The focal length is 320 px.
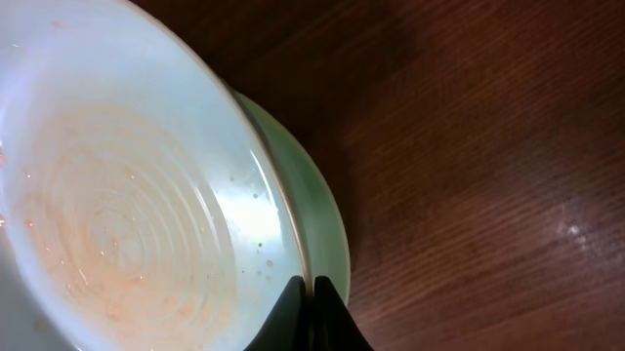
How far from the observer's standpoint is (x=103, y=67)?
0.366 ft

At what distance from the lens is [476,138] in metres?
0.138

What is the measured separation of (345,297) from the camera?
0.163 metres

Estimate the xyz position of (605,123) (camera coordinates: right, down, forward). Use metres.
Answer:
(0.122, -0.021, 0.130)

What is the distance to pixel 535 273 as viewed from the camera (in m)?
0.150

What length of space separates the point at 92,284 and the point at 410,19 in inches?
7.46

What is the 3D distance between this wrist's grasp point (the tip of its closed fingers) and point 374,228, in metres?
0.068

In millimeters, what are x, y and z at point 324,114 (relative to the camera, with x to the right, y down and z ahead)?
(7, -27, 144)

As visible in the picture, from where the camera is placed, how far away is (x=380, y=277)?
0.160 meters

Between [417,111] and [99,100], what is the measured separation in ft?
0.420

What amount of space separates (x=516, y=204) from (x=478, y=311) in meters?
0.059

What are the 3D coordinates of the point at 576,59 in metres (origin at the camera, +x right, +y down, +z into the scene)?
(0.107, -0.046, 0.125)

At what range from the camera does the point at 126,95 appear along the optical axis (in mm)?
116

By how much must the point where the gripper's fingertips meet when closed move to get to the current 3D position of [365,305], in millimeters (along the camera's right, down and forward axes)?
(30, 34, 71)

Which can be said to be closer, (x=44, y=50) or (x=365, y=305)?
(x=44, y=50)

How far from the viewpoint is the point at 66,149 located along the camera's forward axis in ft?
0.431

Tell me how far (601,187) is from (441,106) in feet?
0.255

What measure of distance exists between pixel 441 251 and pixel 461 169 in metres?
0.041

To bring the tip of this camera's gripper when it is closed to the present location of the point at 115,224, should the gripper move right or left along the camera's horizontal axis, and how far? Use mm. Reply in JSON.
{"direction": "left", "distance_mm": 88}

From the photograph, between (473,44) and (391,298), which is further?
(391,298)

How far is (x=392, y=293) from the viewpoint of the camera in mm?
162

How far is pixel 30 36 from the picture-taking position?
0.110 m

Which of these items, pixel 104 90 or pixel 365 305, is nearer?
pixel 104 90

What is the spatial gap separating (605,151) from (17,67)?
23.8 centimetres

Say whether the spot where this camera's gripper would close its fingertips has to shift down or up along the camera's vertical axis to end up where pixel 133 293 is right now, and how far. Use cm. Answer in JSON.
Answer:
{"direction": "down", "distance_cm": 2.2}
